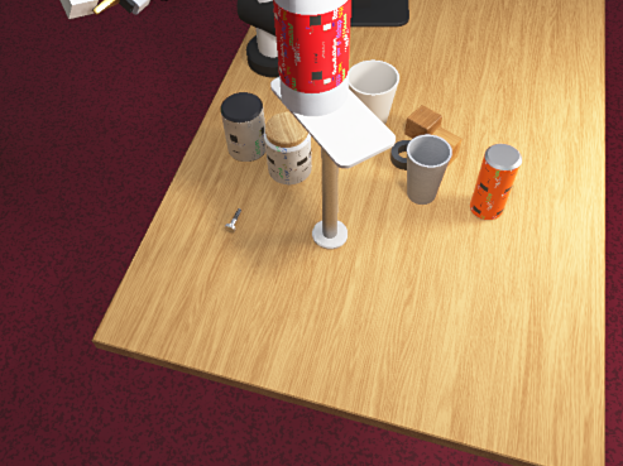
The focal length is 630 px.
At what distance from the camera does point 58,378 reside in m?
1.566

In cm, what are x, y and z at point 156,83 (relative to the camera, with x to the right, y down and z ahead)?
(-55.3, -53.1, 218.0)

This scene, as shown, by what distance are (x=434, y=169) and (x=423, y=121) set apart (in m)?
0.170

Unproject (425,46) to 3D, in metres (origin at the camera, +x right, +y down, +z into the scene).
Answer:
(0.234, -0.386, 1.305)

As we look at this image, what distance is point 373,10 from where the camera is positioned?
1.362m

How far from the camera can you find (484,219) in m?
1.048

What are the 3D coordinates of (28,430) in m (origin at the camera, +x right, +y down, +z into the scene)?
(-0.685, 0.478, 1.493)

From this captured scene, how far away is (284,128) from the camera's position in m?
1.031

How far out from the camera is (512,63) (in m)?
1.266

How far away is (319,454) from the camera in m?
1.459

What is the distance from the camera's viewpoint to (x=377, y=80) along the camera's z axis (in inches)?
45.66

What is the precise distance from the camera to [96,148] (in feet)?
6.600

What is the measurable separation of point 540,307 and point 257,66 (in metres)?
0.691

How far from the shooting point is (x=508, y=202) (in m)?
1.073
